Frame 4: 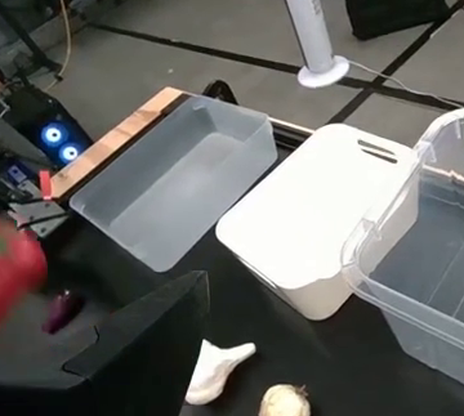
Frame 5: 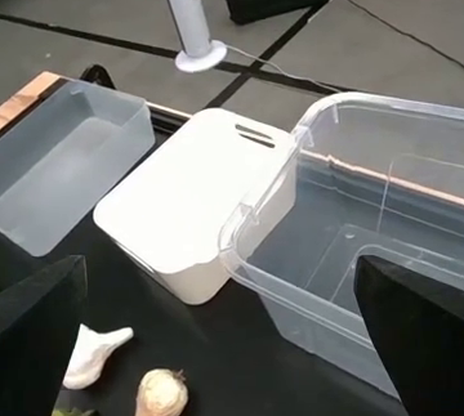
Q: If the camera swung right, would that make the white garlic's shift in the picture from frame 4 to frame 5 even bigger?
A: Yes.
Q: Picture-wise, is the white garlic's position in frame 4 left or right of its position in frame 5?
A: Right.
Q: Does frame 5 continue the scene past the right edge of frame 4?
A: Yes.
